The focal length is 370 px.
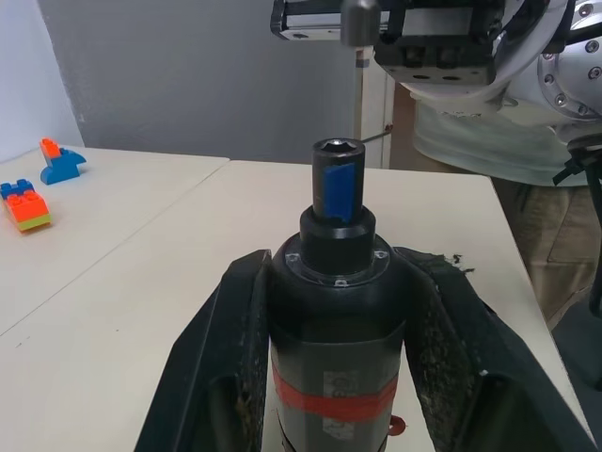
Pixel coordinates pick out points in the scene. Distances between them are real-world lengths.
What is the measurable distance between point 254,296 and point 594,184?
21.1 centimetres

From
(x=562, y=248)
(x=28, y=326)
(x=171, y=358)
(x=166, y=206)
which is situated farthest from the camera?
(x=562, y=248)

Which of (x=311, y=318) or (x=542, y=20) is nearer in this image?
(x=311, y=318)

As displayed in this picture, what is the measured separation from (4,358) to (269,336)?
0.834 ft

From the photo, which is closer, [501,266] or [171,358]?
[171,358]

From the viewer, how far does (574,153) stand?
0.194m

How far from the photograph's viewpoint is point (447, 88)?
0.133 meters

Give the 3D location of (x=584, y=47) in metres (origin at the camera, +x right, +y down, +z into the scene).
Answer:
(0.130, -0.083, 0.168)

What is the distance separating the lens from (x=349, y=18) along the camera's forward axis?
69 millimetres

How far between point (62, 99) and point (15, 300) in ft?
1.793

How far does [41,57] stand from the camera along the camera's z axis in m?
0.647

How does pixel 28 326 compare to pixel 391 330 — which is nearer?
pixel 391 330

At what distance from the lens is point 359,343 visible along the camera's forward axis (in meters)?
0.077

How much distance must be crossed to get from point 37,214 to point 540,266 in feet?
2.403

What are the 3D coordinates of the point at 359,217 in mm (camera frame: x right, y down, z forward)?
(12, -2, 76)

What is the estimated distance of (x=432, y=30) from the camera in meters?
0.103

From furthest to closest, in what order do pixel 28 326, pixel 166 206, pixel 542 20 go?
pixel 166 206, pixel 28 326, pixel 542 20

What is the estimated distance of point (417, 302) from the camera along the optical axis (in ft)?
0.261

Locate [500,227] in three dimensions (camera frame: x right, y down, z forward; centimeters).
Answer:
(20.3, 0.0, 37.4)

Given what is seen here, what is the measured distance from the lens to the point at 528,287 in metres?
0.293

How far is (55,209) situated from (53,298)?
7.27 inches

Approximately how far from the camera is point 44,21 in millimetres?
643
